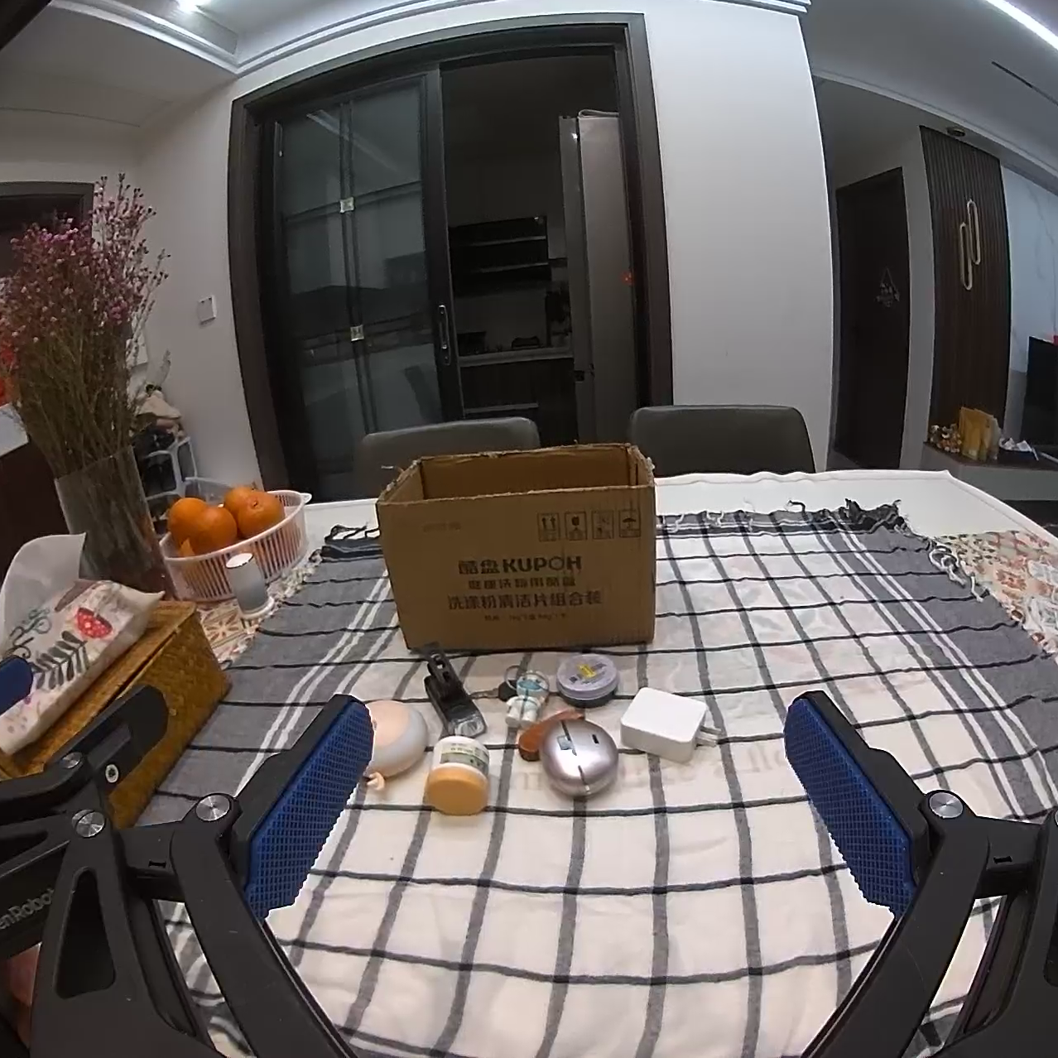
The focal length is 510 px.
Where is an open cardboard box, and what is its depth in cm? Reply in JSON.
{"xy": [524, 554], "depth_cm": 41.3}
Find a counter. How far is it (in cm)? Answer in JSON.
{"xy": [942, 645], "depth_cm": 40.2}
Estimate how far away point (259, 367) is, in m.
1.571
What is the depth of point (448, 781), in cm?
28.6
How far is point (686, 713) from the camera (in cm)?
34.8
